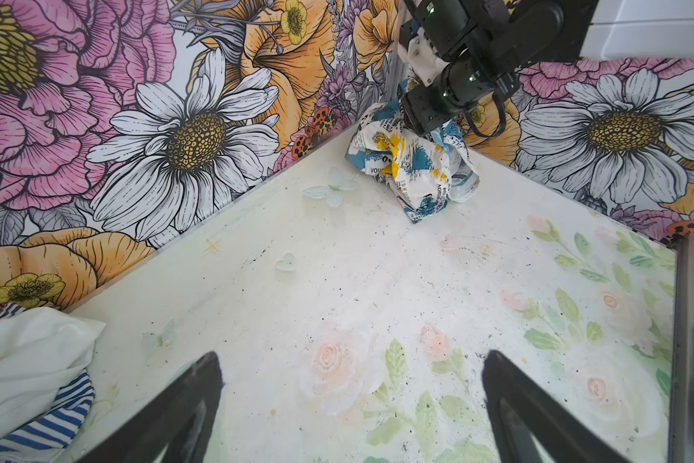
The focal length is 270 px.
is the striped cloth at pixel (42, 439) more right than the gripper fingers
Return a boolean.
False

What up/down adjustment of the end effector, in its own frame, centers it on the striped cloth at pixel (42, 439)? Use a full sentence.
The up/down move of the end effector in its own frame that lines it up with the striped cloth at pixel (42, 439) is 23.6 cm down.

In the direction the fingers point, how far is the striped cloth at pixel (42, 439) ahead of the jaws? Use a full sentence.
The fingertips would draw even with the striped cloth at pixel (42, 439) after a forward move of 9.6 cm.

